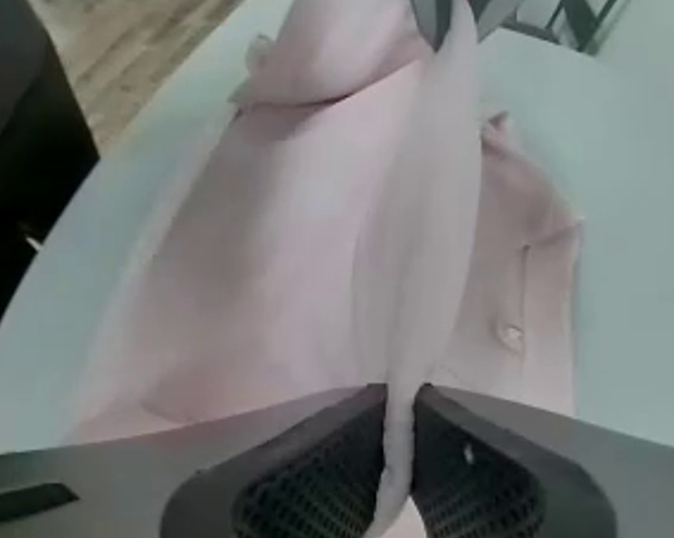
camera range to point (155, 377):
25.3 centimeters.
direct distance point (479, 217)–point (313, 151):
16.8 centimeters.
point (320, 251) vs point (225, 153) farther:
Point (225, 153).
distance camera to point (479, 217):
31.5 centimeters.
